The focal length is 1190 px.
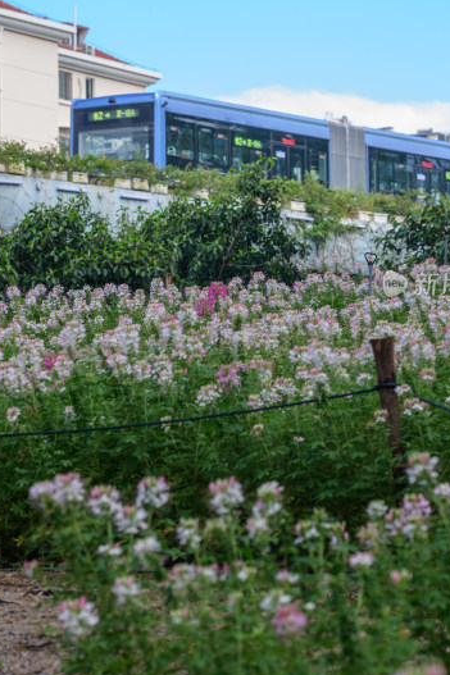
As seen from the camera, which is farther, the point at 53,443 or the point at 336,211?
the point at 336,211

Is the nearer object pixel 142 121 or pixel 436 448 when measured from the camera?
pixel 436 448

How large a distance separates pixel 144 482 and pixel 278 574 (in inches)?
24.8

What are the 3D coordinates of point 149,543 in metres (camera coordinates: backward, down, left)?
(-3.55, 0.61, 0.22)

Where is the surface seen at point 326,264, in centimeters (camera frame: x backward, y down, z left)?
(-1701, -105, -146)

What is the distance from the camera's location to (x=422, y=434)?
6363 millimetres

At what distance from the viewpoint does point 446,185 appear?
30502 millimetres

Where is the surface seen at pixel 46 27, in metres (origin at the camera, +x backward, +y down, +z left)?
(-57.81, -15.24, 8.76)

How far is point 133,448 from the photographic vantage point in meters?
7.01

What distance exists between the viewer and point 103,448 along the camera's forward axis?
7093mm

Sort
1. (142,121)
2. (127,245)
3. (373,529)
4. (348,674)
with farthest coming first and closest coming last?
(142,121), (127,245), (373,529), (348,674)

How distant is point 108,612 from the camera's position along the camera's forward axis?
3.77 metres

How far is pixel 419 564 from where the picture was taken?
387 centimetres

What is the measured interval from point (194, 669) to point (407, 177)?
88.7 feet

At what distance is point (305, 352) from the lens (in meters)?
7.54

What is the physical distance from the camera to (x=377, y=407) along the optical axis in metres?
6.72

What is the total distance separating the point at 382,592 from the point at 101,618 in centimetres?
87

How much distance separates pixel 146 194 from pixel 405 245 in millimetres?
4649

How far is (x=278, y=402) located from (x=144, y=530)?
3.18 meters

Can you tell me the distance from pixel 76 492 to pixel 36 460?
325 centimetres

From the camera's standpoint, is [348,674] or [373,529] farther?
[373,529]

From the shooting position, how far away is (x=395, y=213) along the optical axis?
21.9 m

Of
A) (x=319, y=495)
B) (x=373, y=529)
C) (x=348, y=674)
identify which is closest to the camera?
(x=348, y=674)
